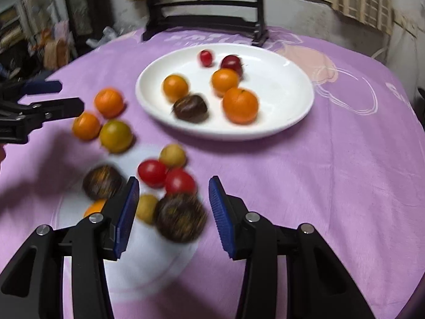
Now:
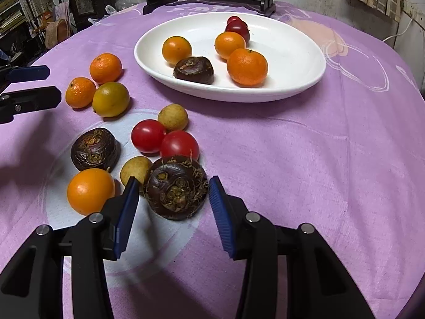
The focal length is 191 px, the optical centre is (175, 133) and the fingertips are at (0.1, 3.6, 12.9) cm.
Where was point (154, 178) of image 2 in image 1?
[163, 212]
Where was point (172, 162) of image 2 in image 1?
[176, 198]
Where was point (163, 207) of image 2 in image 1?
[172, 234]
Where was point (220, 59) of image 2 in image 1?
[216, 95]
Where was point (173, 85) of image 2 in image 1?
[172, 125]
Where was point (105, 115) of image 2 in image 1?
[112, 150]
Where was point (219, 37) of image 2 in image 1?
[214, 74]
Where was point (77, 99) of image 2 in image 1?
[84, 132]
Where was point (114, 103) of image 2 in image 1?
[120, 140]
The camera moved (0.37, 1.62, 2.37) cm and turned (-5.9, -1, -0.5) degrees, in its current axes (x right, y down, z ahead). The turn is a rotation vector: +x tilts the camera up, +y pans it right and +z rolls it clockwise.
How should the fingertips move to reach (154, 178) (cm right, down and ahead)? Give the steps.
Match in image 1: (163, 212)
Lens distortion: too large to triangulate
Depth by eye ≈ 11.4 cm
Right of the camera = (x − centre x) × depth / focal length = (154 − 175) × 11.4 / 191 = -1.3 cm
Down from the camera = (y − centre y) × depth / focal length = (178 − 133) × 11.4 / 191 = 2.7 cm
Offset = (right, down, depth) − fingertips = (-1.3, 2.7, 11.4) − (0.1, 3.6, 12.9) = (-1.4, -0.9, -1.5) cm
Between the fingers? maybe
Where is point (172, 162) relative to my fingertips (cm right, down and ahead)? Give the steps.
Match in image 1: (176, 198)
Lens distortion: too large to triangulate
Depth by eye ≈ 11.6 cm
Right of the camera = (x − centre x) × depth / focal length = (172 − 175) × 11.6 / 191 = -0.2 cm
Down from the camera = (y − centre y) × depth / focal length = (162 − 133) × 11.6 / 191 = 1.8 cm
Offset = (right, down, depth) − fingertips = (-0.2, 1.8, 11.6) − (0.1, 3.6, 12.9) = (-0.3, -1.8, -1.3) cm
Between the fingers? no
